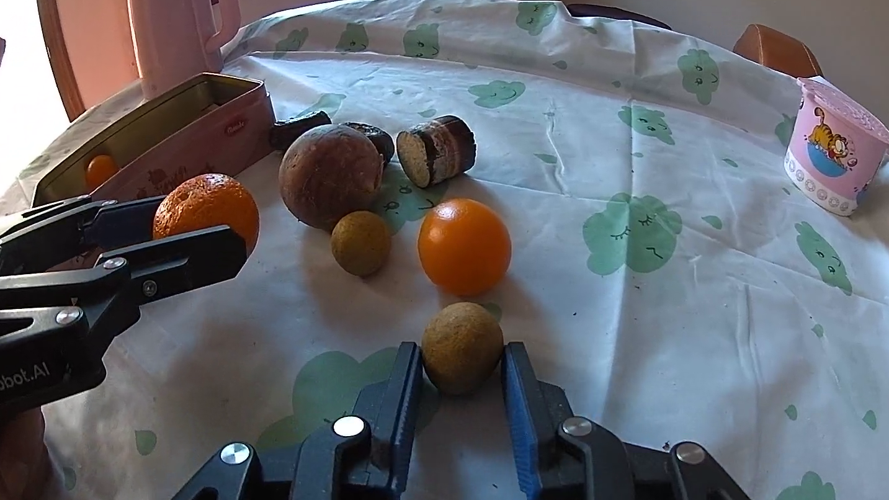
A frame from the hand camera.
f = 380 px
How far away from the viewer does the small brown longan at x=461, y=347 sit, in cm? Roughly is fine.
It's about 11 cm away.
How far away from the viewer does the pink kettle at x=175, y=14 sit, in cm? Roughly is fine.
It's about 32 cm away.
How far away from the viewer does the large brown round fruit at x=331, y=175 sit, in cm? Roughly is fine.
It's about 15 cm away.
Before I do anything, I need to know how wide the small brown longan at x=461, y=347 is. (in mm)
It measures about 28 mm.
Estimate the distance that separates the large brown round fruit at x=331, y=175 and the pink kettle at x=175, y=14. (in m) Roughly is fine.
Just about 0.46 m.
